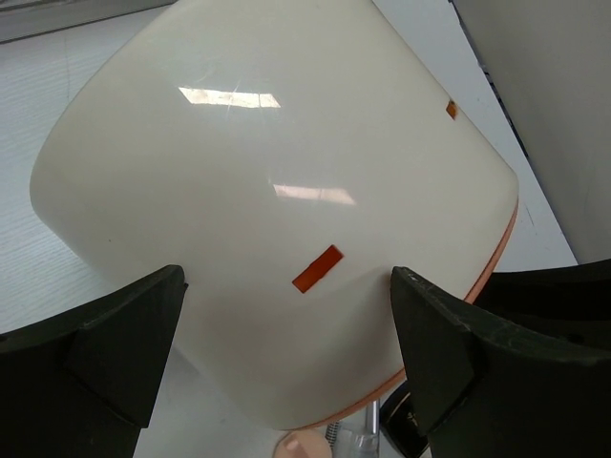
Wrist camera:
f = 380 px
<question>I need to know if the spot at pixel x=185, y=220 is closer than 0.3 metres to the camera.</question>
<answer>yes</answer>
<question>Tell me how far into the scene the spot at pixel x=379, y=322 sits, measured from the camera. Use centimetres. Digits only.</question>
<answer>15.5</answer>
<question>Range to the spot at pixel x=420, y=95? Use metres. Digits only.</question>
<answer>0.173</answer>
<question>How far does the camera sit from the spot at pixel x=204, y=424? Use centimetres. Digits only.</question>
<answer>34.6</answer>
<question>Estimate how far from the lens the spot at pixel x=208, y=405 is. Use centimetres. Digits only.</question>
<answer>34.9</answer>
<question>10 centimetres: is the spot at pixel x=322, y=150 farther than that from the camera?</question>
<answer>yes</answer>
